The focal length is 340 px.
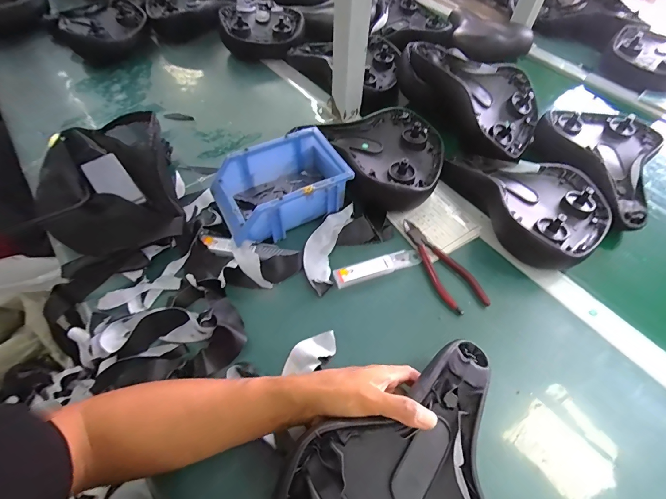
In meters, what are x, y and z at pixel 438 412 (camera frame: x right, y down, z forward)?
(0.098, 0.152, 0.317)

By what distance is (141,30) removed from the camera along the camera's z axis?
85.7 centimetres

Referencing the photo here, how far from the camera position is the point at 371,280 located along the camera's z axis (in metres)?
0.453

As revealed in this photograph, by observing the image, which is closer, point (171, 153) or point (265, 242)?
point (265, 242)

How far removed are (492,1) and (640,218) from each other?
89.9 cm

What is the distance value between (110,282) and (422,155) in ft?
1.616

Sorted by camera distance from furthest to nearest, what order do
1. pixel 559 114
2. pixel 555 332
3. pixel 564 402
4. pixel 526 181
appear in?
1. pixel 559 114
2. pixel 526 181
3. pixel 555 332
4. pixel 564 402

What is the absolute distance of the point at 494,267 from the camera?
483 mm

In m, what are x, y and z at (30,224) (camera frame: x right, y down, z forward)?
(-0.886, -0.073, 0.999)

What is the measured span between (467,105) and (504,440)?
482 mm

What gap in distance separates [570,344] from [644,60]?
30.38 inches

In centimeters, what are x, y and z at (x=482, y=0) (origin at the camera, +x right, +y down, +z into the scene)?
(46.6, -77.8, 106.7)

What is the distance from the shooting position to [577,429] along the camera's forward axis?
36.9cm

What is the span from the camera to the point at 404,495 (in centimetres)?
28.4

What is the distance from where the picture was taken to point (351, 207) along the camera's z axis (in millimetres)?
511

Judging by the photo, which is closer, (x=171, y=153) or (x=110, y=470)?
(x=110, y=470)

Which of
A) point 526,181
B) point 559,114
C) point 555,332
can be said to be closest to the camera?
point 555,332

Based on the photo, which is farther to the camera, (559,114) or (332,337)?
(559,114)

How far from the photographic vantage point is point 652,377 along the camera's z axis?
1.317 ft

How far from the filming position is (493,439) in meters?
0.359

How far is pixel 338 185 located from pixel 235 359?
0.259 m

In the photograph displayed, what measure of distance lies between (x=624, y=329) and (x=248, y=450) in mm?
479

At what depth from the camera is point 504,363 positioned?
405 mm
